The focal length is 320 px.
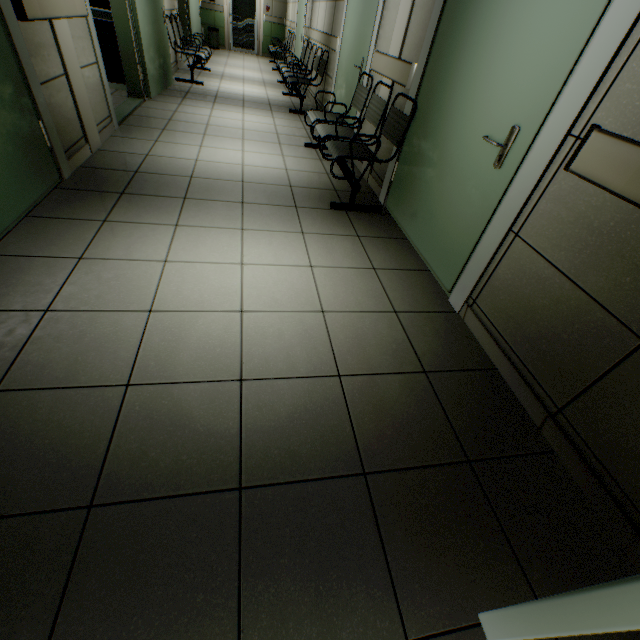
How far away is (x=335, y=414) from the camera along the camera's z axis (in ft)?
4.96

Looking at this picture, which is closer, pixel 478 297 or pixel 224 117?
pixel 478 297

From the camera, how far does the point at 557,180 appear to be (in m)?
1.55

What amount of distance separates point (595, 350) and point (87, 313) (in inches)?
97.4

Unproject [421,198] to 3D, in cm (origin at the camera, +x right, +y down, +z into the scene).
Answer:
(86, -103, 271)

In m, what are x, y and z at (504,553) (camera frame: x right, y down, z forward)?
(0.69, 0.87, 1.20)

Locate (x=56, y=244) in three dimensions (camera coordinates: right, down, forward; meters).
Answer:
(-1.73, -0.50, 2.11)

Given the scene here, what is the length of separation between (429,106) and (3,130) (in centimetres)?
301

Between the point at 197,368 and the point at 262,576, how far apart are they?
90 centimetres

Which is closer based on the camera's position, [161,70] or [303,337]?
[303,337]

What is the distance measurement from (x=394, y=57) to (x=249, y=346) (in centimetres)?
326

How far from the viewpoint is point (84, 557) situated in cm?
100

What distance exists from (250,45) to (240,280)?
14368 millimetres

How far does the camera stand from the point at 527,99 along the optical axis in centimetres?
169

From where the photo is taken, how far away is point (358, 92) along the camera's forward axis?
4.05m

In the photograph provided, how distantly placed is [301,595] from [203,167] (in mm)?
3692

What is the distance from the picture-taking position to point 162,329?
1723 mm

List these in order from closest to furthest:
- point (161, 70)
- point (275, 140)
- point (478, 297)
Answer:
point (478, 297), point (275, 140), point (161, 70)

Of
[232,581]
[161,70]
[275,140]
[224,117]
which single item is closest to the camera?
[232,581]

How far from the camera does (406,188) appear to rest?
9.72 feet

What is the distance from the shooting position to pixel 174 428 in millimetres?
1344

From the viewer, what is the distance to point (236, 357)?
1.66m

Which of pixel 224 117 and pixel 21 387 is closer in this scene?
pixel 21 387
